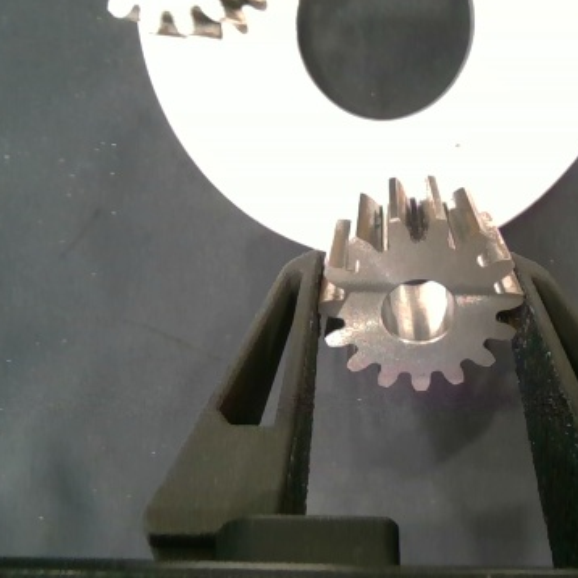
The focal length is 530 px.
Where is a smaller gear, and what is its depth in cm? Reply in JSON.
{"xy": [420, 296], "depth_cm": 11.3}
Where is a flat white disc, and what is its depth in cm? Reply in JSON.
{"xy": [223, 110], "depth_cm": 15.8}
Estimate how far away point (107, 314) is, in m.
0.191
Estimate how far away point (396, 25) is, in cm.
15.4
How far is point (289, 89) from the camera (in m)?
0.156
